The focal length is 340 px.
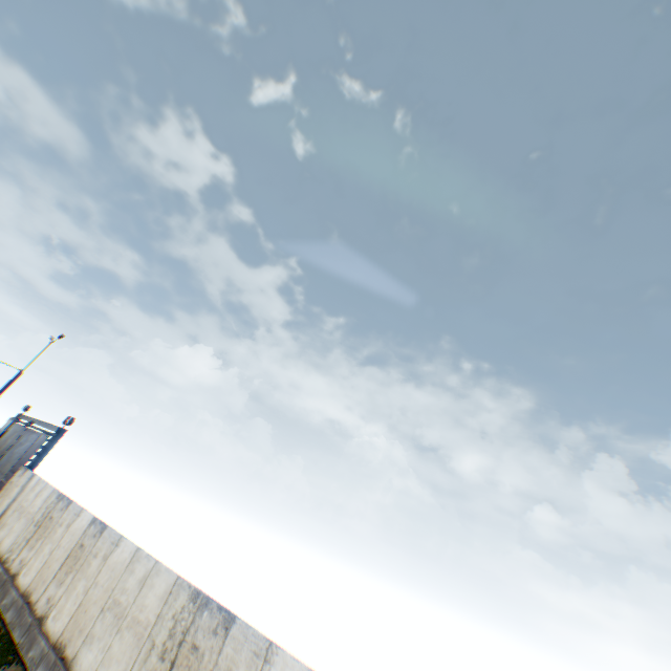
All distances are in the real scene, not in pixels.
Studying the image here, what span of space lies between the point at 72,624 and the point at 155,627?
371cm

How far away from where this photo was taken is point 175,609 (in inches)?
337

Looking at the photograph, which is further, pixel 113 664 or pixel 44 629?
pixel 44 629

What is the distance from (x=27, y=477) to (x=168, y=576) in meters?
14.8

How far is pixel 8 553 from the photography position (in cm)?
1420

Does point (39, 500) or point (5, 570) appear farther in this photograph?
point (39, 500)

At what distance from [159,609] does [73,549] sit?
595 cm

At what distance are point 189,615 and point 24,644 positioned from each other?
6868 mm

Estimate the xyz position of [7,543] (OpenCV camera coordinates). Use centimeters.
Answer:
(-1438, 914, 1473)

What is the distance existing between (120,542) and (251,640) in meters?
6.70

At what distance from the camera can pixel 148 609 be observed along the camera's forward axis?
8.96m

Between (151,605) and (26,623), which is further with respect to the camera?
(26,623)

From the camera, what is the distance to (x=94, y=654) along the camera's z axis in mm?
8898

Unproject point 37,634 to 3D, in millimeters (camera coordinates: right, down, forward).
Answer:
(-9196, 9229, 10344)

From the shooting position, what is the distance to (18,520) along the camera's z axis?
15.6 meters

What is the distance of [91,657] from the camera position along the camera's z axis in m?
8.89

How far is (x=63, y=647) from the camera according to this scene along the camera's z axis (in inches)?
377

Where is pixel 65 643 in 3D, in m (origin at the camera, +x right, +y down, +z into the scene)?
(-7.75, 8.84, 9.63)

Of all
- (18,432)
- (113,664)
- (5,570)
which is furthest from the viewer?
(18,432)

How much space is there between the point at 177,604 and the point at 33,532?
10.6 m

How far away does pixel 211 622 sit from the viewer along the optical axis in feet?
25.9

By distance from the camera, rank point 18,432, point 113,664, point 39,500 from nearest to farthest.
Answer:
point 113,664 → point 39,500 → point 18,432

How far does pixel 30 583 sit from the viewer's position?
12.2m
